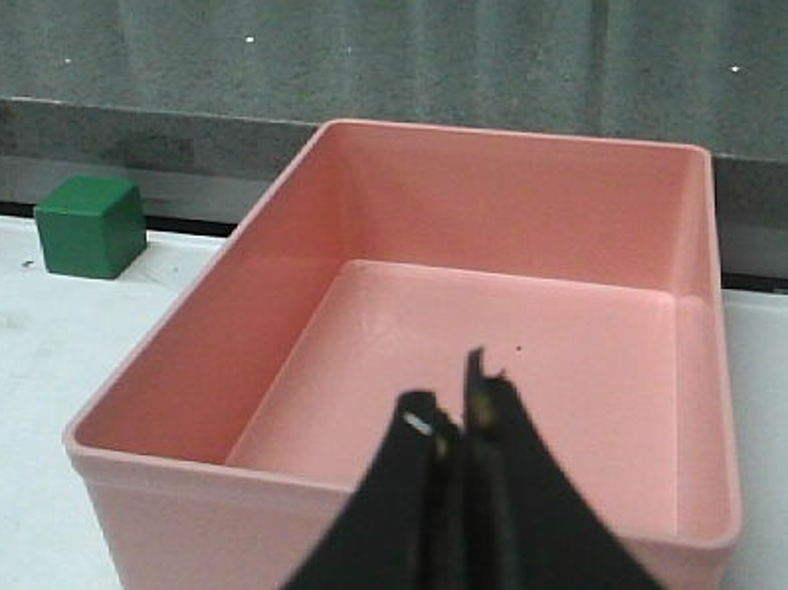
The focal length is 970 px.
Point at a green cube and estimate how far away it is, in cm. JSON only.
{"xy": [88, 218], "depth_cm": 62.2}
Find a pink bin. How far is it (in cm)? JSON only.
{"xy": [410, 246], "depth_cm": 63.8}
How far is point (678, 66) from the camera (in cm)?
73.7
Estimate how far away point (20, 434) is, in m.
0.509
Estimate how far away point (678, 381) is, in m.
0.533
